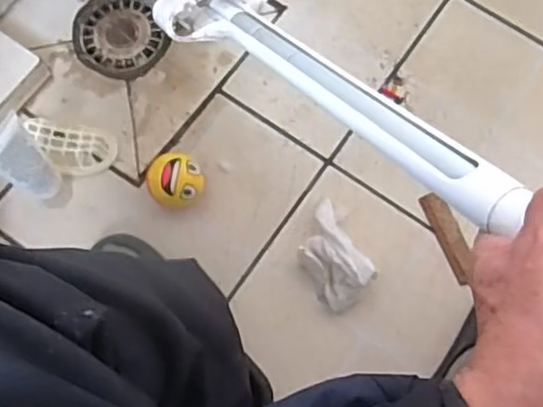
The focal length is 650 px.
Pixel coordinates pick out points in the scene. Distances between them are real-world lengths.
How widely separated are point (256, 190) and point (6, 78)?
1.114 feet

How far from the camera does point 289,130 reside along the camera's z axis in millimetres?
822

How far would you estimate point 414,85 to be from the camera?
839 mm

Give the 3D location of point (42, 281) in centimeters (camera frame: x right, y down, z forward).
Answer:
(-13.8, 4.7, 39.6)

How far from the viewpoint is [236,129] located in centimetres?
82.6

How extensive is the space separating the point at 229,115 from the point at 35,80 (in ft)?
0.84

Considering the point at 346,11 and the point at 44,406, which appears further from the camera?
the point at 346,11

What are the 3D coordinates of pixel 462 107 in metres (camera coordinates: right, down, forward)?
(0.246, -0.124, 0.830)

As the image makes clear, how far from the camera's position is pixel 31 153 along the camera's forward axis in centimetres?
69.1

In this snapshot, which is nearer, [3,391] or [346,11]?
[3,391]

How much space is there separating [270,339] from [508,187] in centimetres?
44.5

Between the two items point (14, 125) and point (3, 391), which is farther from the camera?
point (14, 125)

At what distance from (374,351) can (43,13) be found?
0.61 meters

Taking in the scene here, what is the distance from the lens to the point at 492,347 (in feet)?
0.93

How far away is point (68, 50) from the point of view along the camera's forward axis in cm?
86.3

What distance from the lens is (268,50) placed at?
554mm

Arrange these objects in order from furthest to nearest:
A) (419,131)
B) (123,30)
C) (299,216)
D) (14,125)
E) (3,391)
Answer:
(123,30)
(299,216)
(14,125)
(419,131)
(3,391)

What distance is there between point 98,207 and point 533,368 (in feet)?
2.04

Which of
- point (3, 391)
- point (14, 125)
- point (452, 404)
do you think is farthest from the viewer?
point (14, 125)

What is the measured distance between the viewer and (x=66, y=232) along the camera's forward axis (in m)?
0.80

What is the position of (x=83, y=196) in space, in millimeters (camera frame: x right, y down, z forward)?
(-229, -8, 800)

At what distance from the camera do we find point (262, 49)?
563mm

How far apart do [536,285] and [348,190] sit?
1.674ft
